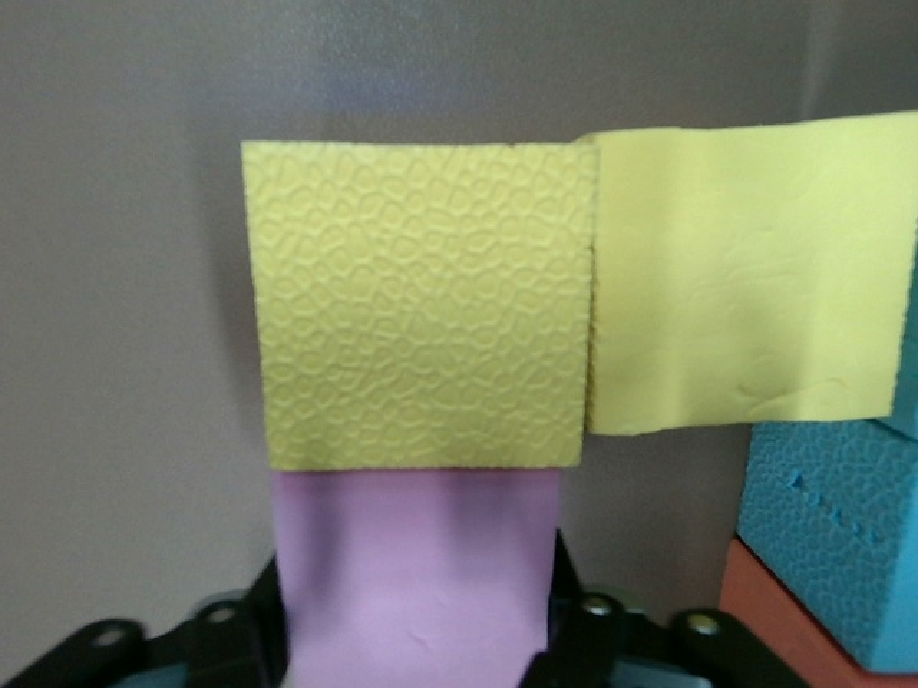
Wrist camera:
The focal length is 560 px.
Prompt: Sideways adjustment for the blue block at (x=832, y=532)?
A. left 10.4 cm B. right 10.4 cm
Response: B

